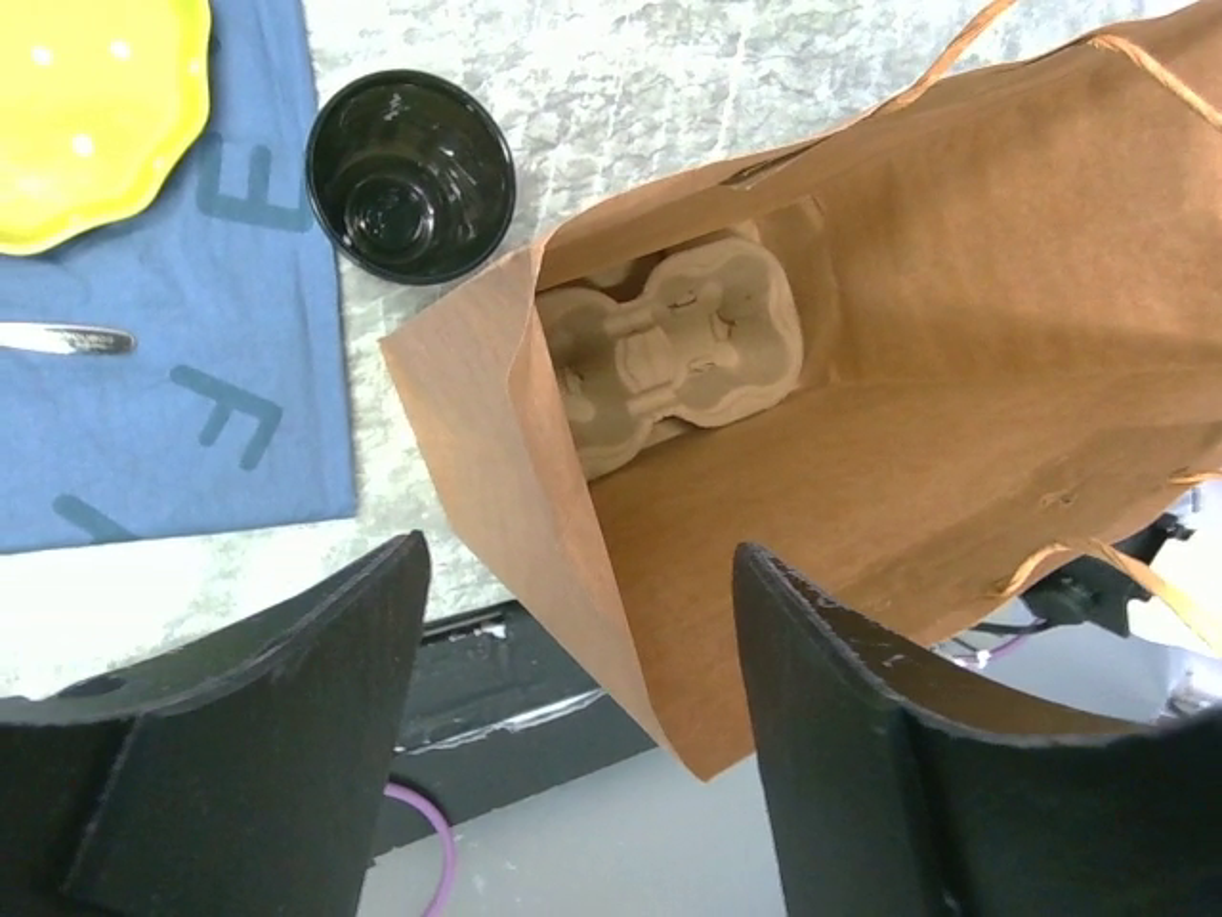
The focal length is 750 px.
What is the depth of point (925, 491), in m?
0.274
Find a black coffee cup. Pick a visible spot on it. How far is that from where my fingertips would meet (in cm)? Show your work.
Where the fingertips would meet: at (578, 552), depth ~ 14.9 cm
Black coffee cup: at (409, 163), depth ~ 38.7 cm
Ahead = object depth - fingertip depth = 38.7 - 14.9 = 23.8 cm
Right of the fingertips ~ -9.8 cm
Down from the fingertips ~ -17.4 cm
Distance = sqrt(ahead**2 + right**2 + down**2) = sqrt(23.8**2 + (-9.8)**2 + (-17.4)**2) = 31.1 cm
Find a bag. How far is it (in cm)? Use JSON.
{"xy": [999, 243], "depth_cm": 33.8}
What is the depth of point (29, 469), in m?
0.352
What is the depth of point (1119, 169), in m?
0.285
